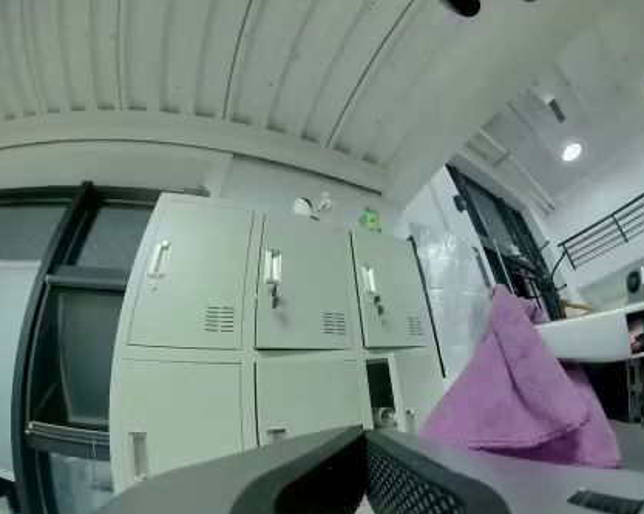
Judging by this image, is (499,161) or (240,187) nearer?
(240,187)

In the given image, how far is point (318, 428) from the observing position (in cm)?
44.2

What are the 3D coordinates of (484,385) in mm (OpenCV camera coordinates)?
(101, 79, 109)

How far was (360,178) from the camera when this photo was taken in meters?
1.717

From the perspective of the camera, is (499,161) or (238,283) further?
(499,161)

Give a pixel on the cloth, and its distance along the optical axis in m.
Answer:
[516, 391], 0.096 m

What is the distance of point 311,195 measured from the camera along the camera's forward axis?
61.82 inches

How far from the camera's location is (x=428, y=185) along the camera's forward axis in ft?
7.597

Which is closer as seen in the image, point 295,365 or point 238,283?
point 295,365

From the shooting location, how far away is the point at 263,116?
151.2 centimetres

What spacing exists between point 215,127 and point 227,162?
28.1cm

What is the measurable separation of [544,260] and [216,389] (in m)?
6.028

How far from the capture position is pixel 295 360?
20.39 inches

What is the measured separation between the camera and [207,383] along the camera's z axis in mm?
445

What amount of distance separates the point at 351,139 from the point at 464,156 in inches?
121.27

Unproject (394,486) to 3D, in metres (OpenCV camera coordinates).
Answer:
(0.023, 0.082, 0.055)

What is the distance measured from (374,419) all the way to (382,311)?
1.103 feet

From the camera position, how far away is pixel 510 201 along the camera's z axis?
418.8cm
